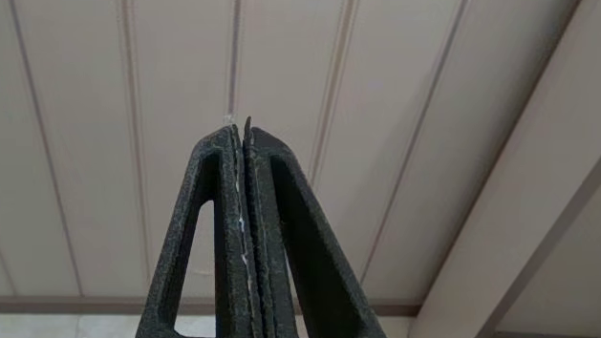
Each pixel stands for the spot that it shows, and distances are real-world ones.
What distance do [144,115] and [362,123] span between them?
10.54 inches

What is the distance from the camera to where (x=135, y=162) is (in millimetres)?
802

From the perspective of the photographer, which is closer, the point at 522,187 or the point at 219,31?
the point at 219,31

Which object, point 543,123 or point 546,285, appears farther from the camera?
point 546,285

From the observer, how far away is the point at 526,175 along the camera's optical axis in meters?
0.760

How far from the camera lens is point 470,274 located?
907mm

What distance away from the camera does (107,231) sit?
902mm

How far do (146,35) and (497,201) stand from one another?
479 mm

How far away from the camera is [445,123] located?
81.0cm

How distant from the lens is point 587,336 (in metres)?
1.159

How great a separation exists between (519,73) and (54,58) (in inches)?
20.71

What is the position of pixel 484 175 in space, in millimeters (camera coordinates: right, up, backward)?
(239, -9, -892)

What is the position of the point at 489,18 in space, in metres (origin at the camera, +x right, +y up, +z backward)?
(0.193, 0.158, -0.702)

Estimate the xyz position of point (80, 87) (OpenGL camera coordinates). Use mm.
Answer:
(-258, 96, -699)

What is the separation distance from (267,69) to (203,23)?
0.095 metres

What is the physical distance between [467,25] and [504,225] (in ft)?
0.830

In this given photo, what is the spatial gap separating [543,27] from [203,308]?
69.9 centimetres

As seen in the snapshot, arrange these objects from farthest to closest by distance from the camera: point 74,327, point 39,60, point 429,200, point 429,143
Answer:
point 74,327 > point 429,200 > point 429,143 > point 39,60

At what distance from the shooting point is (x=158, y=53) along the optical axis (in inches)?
26.77

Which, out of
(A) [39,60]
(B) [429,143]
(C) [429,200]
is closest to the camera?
(A) [39,60]

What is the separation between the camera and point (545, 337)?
45.26 inches

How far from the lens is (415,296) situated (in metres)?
1.110

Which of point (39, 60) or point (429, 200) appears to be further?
point (429, 200)
